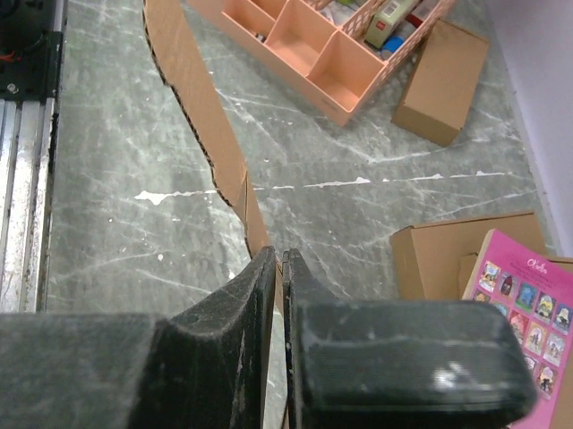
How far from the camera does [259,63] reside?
1.801ft

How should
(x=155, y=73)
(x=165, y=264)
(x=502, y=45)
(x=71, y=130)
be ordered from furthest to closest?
(x=502, y=45), (x=155, y=73), (x=71, y=130), (x=165, y=264)

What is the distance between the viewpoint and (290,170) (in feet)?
1.662

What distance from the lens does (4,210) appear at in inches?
17.50

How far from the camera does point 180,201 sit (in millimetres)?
474

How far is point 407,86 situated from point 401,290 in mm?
303

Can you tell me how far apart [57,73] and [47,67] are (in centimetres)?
1.5

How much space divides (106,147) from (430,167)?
471 millimetres

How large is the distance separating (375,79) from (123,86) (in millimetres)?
361

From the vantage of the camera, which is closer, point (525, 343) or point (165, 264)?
point (525, 343)

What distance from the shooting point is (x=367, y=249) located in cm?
48.9

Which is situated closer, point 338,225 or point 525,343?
point 525,343

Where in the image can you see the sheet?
(201, 116)

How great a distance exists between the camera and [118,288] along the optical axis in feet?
1.427

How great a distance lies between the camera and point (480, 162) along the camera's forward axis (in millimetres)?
550

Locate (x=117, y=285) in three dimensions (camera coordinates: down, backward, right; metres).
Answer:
(0.092, -0.435, -0.218)

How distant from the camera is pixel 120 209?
46.2cm

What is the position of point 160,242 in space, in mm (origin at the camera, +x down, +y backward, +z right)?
(40, -456, -172)
